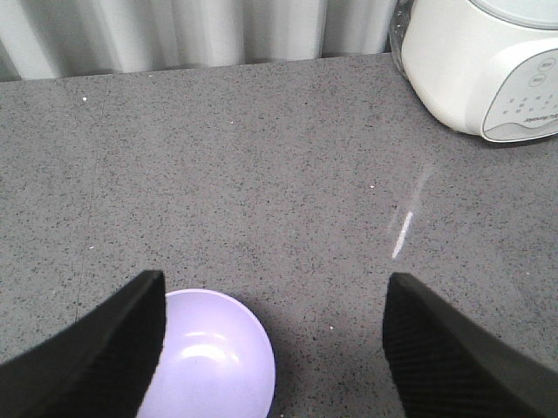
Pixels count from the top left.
> If this image is rotated 90 degrees counterclockwise, would the white appliance at (488, 60) end up below or above the gripper?
above
> Which way should the camera pan to bring the white appliance at (488, 60) to the middle of the frame: left or right?
right
